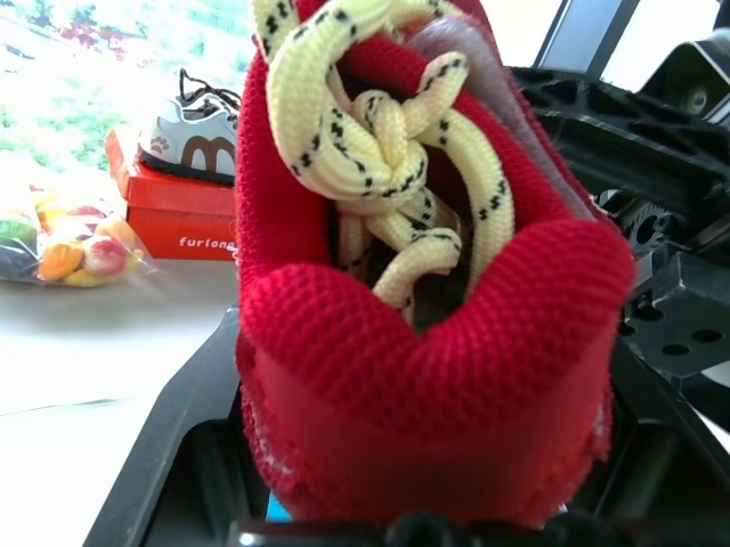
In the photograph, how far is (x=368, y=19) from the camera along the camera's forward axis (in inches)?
2.20

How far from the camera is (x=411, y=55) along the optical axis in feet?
0.199

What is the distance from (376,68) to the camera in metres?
0.061

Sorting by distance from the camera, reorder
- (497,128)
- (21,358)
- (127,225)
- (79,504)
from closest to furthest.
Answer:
(497,128)
(79,504)
(21,358)
(127,225)

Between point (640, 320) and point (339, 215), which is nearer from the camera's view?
point (339, 215)

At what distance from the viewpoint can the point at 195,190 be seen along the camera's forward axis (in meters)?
0.435

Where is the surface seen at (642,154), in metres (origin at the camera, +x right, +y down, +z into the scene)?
(0.054, -0.023, 0.086)

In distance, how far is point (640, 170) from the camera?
0.088m

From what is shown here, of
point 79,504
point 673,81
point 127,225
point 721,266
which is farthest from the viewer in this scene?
point 127,225

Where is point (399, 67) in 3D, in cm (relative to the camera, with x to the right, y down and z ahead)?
(0.5, -2.8, 6.0)

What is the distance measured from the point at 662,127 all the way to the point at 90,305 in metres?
0.397

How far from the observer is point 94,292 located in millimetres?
379

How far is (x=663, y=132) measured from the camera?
0.087m

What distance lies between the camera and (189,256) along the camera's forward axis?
18.54 inches

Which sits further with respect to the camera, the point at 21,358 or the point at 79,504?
the point at 21,358

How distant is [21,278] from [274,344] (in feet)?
1.253

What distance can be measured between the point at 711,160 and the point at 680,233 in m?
0.017

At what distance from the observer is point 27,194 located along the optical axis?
0.380 metres

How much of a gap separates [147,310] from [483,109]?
1.244 ft

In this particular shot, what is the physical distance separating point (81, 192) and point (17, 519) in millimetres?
291

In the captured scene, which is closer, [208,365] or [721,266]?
[208,365]

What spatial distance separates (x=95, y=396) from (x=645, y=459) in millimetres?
312

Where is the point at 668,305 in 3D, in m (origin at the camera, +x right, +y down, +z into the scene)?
(0.063, 0.007, 0.092)
